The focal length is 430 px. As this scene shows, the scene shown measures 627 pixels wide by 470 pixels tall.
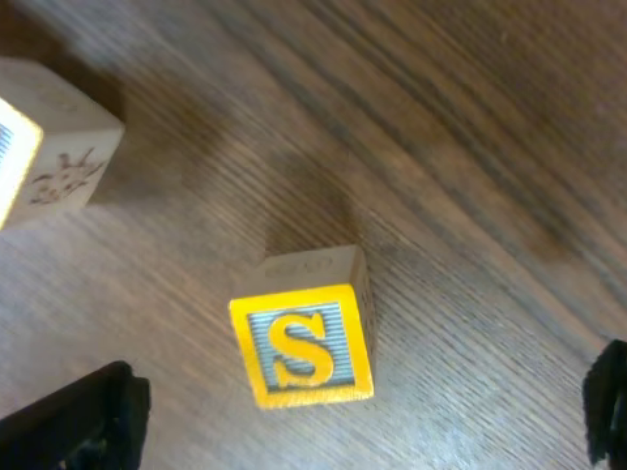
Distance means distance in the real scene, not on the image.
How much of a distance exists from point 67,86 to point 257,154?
0.056 metres

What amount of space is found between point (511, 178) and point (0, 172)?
12.6cm

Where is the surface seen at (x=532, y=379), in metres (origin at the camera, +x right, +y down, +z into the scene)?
(0.068, 0.045, 0.126)

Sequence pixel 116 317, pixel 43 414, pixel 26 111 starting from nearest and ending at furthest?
pixel 43 414 → pixel 26 111 → pixel 116 317

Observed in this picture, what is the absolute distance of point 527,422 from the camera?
130 millimetres

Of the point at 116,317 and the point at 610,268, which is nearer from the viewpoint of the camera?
the point at 610,268

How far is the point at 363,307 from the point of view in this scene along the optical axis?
107mm

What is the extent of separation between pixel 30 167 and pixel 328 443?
0.120 meters

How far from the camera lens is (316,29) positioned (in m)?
0.110

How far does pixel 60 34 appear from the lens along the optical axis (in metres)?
0.123

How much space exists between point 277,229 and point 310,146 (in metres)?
0.026

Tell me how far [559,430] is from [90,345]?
15.8 cm

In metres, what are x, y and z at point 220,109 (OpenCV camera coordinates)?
(-0.026, -0.035, 0.120)

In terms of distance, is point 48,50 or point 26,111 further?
point 48,50

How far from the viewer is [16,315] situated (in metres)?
0.153

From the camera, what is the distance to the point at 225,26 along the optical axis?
0.114 m

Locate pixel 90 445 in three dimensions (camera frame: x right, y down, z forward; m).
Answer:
(-0.041, 0.039, 0.081)

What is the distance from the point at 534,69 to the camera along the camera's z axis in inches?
4.08

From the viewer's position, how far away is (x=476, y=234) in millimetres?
117

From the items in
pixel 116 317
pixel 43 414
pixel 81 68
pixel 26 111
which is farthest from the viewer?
pixel 116 317

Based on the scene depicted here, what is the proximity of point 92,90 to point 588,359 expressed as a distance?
0.545 feet

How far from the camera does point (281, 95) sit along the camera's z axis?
116 millimetres
